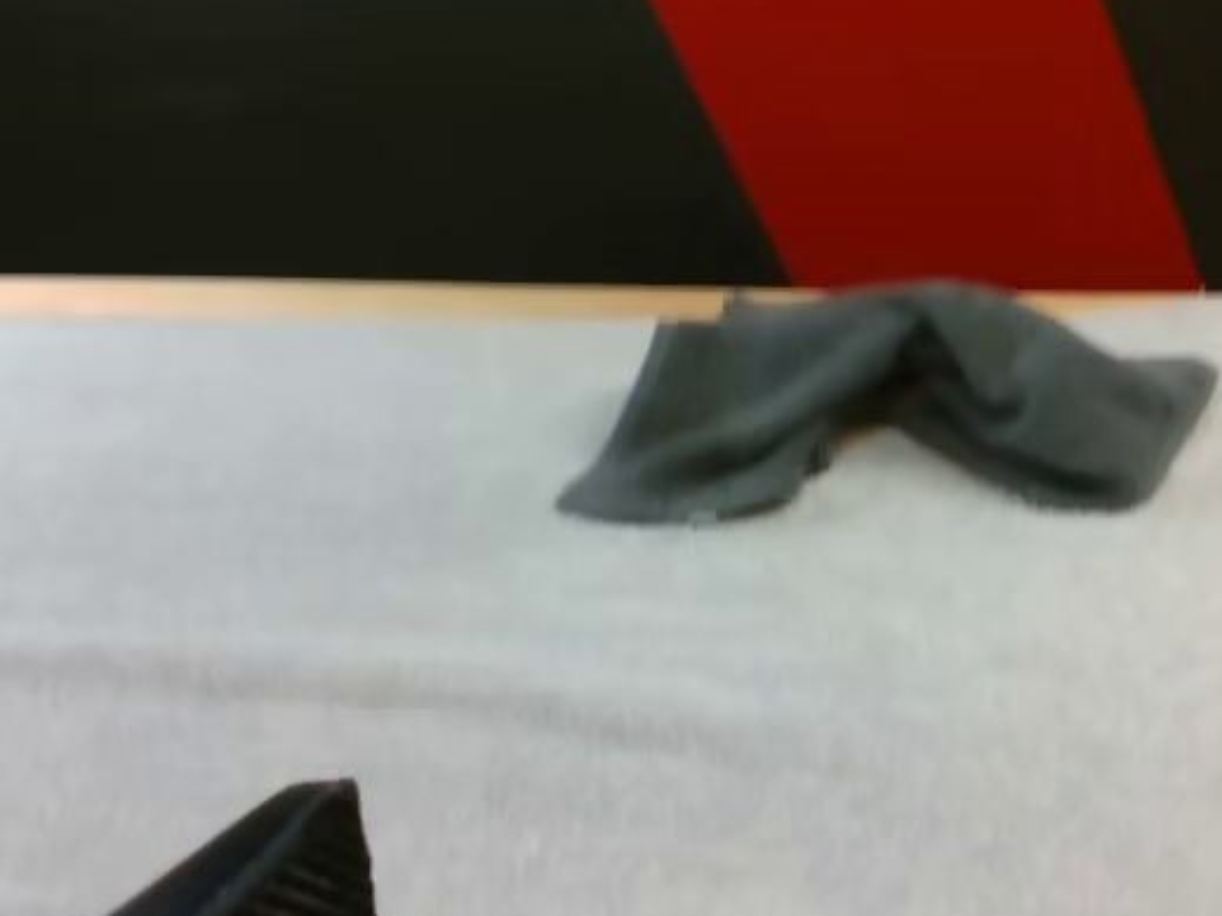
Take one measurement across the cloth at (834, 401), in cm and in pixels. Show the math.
Physical size ≈ 26.3 cm
Edges: (624, 408), (1210, 389)
Apparent size = √((1210 − 624)² + (408 − 389)²) = 586 px
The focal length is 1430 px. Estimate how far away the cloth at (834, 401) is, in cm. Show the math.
Depth = focal length × physical size / apparent size = 1430 × 26.3 / 586 = 64.2 cm
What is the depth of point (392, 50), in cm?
99.8
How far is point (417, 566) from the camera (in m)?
0.60
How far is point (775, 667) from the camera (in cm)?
53.8
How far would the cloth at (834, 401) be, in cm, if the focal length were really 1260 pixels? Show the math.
Depth = focal length × physical size / apparent size = 1260 × 26.3 / 586 = 56.5 cm
